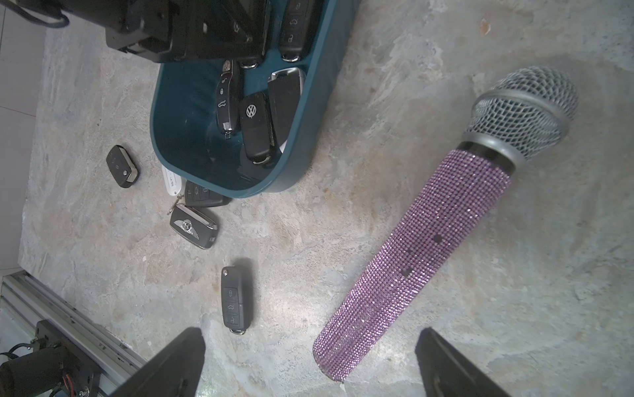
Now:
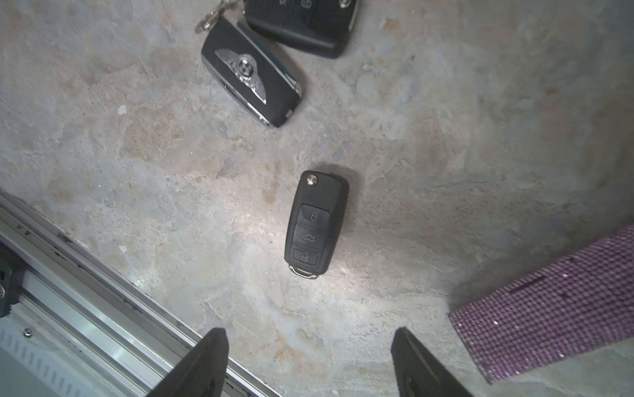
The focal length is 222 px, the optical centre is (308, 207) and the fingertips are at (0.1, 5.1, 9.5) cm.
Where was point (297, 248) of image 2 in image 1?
[227, 315]
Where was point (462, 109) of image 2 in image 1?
[290, 211]
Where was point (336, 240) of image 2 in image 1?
[251, 304]
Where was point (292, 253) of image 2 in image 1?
[225, 319]
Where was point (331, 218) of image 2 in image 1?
[238, 291]
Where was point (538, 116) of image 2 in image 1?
[326, 204]
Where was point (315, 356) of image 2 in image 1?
out of view
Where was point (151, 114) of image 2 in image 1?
[156, 257]
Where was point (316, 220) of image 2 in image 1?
[232, 295]
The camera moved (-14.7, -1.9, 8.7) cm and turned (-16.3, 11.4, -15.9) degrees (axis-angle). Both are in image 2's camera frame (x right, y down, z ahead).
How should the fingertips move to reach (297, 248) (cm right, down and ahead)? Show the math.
Same point in image 1: (227, 315)
Lens distortion: small
With the camera's turn undone = (227, 315) rotated by (16.3, -11.4, 15.9) degrees = (162, 220)
Shift in x = 162 - 297 = -135 px
Pixels from centre = 162 - 308 = -146 px
Depth = (focal length × move right - pixels from centre × move ahead) / shift = (222 × (-14.7) - (-146) × 8.7) / (-135) = (-3263.4 - (-1270.2)) / (-135) = -1993.2 / (-135) = 14.8 cm
Right of the camera ≈ -0.7 cm
Down from the camera ≈ 2.5 cm
From the fingertips = (right, down, depth) - fingertips = (-0.7, 2.5, 14.8) - (0.1, 5.1, 9.5) = (-0.8, -2.6, 5.3) cm
Would closing now pinch that exact spot? no
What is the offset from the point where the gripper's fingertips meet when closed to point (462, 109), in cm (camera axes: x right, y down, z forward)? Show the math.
Same point in image 1: (290, 211)
Lens distortion: small
With the camera's turn undone = (290, 211) rotated by (16.3, -11.4, 15.9) degrees = (252, 134)
Shift in x = 252 - 462 = -210 px
Pixels from centre = 252 - 308 = -56 px
Depth = (focal length × move right - pixels from centre × move ahead) / shift = (222 × (-14.7) - (-56) × 8.7) / (-210) = (-3263.4 - (-487.2)) / (-210) = -2776.2 / (-210) = 13.2 cm
Right of the camera ≈ 9.1 cm
Down from the camera ≈ -5.5 cm
From the fingertips = (right, down, depth) - fingertips = (9.1, -5.5, 13.2) - (0.1, 5.1, 9.5) = (9.0, -10.6, 3.7) cm
Would closing now pinch that exact spot? no
